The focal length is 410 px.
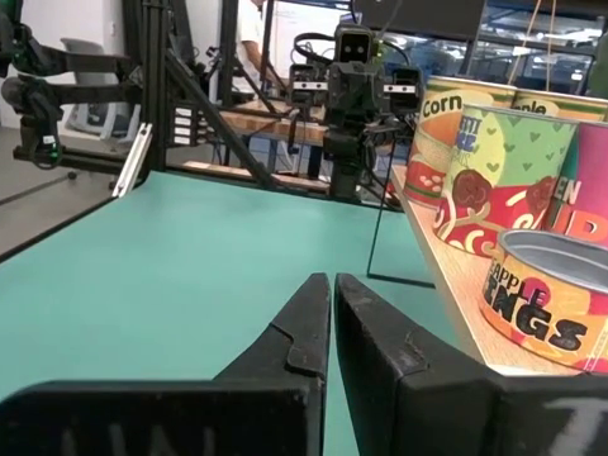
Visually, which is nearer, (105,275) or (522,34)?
(105,275)

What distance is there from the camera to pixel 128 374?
13.17 inches

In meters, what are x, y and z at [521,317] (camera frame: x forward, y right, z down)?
(0.155, 0.081, 0.033)

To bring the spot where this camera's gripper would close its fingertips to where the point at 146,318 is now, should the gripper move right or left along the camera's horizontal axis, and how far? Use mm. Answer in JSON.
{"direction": "left", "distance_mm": 166}

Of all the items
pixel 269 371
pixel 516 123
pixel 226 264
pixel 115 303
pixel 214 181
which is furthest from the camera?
pixel 214 181

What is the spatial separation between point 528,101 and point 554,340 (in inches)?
8.15

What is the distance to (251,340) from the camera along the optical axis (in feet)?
1.319

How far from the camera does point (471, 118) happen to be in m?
0.239

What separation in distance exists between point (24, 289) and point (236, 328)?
0.221 meters

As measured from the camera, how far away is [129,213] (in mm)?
647

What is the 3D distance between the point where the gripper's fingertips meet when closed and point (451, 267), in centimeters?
13.1

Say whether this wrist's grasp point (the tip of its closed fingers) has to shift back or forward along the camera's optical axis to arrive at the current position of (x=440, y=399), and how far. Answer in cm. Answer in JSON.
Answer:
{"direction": "back", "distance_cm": 6.3}

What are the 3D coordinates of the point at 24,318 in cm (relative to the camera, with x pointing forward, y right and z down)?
(37.6, -25.8, 8.4)

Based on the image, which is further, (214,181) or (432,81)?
(214,181)

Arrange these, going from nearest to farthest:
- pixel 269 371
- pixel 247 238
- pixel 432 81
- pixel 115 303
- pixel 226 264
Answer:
pixel 269 371, pixel 432 81, pixel 115 303, pixel 226 264, pixel 247 238

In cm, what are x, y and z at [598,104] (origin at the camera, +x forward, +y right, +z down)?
(28.3, 20.3, -8.5)

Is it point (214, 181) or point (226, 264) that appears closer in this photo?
point (226, 264)

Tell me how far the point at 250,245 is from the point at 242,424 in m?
0.574

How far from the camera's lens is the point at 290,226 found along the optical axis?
69.5 centimetres

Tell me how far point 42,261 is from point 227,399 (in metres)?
0.530

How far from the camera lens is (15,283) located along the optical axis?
0.424m

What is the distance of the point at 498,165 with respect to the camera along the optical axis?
0.229 metres

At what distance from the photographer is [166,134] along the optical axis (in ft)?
2.530

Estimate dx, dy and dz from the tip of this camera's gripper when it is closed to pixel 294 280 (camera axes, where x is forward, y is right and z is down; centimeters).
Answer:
(41.6, -2.2, 4.9)

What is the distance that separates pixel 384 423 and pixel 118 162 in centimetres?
87.9

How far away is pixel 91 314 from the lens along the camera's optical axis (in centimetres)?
39.8

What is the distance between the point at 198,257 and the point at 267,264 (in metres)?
0.092
